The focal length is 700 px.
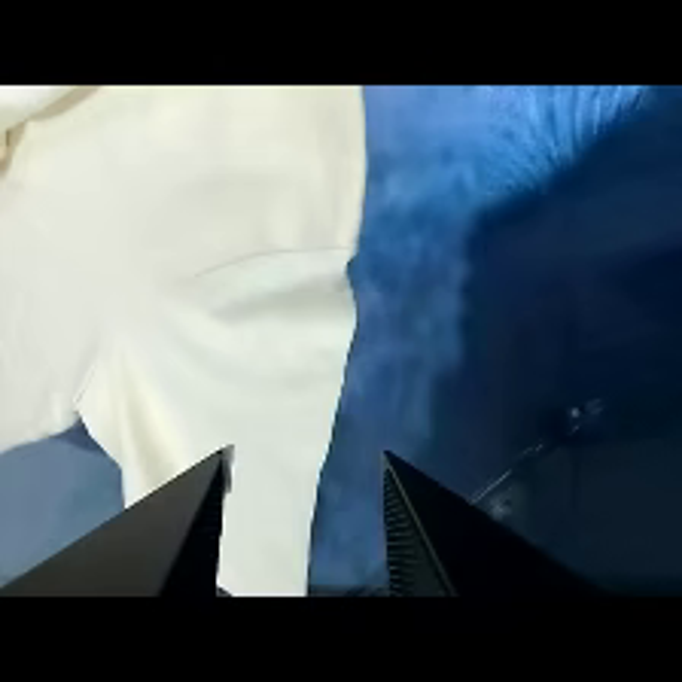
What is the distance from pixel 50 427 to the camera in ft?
1.476

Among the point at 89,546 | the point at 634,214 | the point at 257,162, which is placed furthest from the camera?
the point at 257,162

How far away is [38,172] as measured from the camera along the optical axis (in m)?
0.388

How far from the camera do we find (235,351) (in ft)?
1.077

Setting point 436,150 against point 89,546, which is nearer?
point 89,546

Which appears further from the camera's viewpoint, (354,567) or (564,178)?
(354,567)

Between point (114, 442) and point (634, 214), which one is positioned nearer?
point (634, 214)

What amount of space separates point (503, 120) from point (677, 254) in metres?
0.068

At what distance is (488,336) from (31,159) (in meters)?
0.276

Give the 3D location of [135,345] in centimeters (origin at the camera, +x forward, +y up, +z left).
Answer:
(37.1, 1.8, 8.5)

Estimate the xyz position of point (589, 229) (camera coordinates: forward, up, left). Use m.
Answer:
(0.220, 0.047, -0.092)

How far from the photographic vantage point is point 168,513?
0.130 meters

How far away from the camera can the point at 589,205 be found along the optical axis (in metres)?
0.218

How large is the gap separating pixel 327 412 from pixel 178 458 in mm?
101

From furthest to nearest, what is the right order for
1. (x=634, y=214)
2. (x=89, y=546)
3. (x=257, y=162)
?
1. (x=257, y=162)
2. (x=634, y=214)
3. (x=89, y=546)

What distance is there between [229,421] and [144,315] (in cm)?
7.3

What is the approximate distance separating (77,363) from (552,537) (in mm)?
275

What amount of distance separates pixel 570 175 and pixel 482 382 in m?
0.078

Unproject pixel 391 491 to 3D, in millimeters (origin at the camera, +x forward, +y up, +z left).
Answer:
(154, -25, -21)

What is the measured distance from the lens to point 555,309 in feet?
0.767

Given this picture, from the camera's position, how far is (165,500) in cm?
13.5

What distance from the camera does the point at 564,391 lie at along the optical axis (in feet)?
0.787

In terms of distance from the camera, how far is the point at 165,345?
35.8 centimetres
